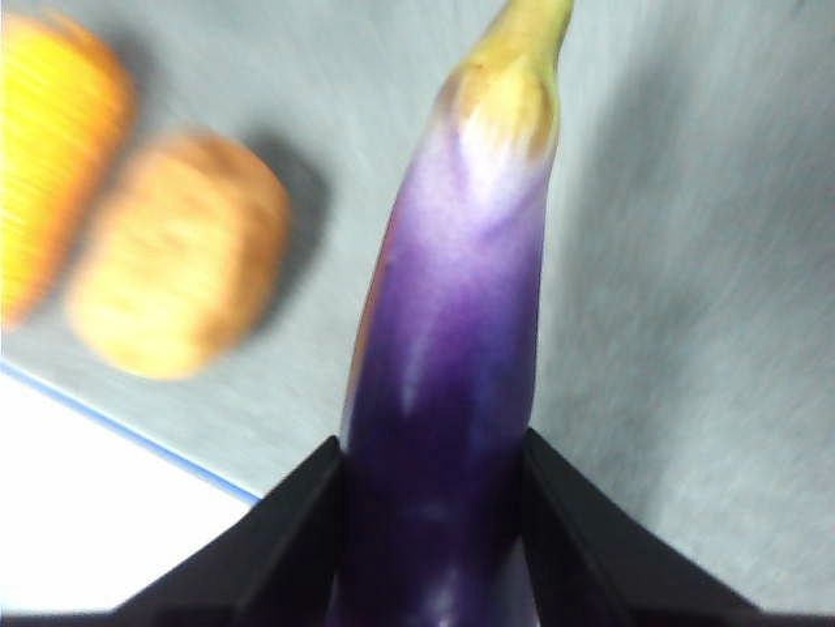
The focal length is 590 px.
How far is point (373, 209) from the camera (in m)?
0.238
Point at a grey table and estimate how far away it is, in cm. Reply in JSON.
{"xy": [679, 261], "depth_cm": 21.6}
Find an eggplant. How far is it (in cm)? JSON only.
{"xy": [458, 328], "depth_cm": 9.3}
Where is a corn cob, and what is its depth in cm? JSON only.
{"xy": [52, 158], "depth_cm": 23.4}
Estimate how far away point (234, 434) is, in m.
0.253
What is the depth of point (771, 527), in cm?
20.9
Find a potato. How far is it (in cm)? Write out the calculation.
Pixel: (183, 254)
Endpoints: (136, 374), (230, 140)
Apparent size = √((230 - 136)² + (374 - 140)²) = 252 px
Real size ≈ 9.2 cm
Depth = focal length · real size / apparent size = 590 · 9.2 / 252 = 21.5 cm
